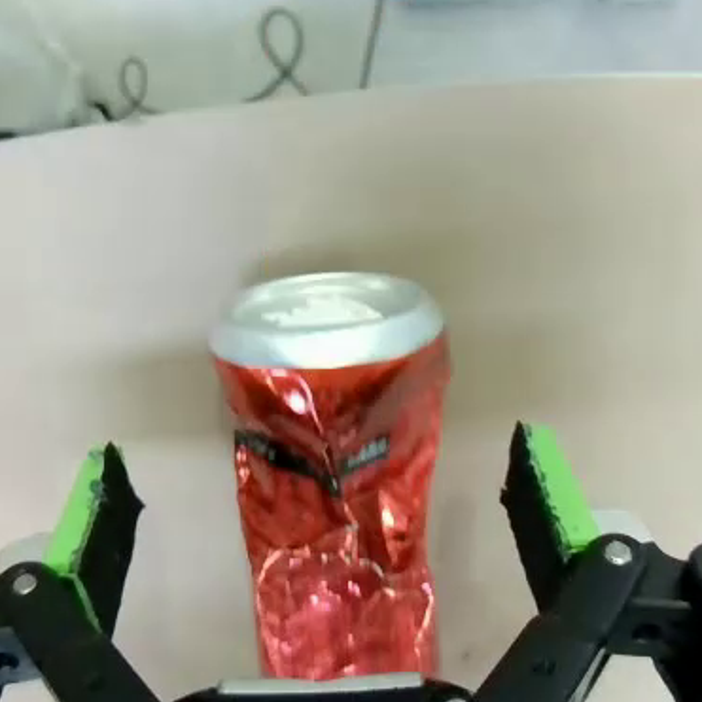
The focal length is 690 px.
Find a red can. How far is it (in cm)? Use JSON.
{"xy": [330, 362], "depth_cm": 12.3}
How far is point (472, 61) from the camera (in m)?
0.885
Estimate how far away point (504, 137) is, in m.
0.160
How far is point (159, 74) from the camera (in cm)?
86.2
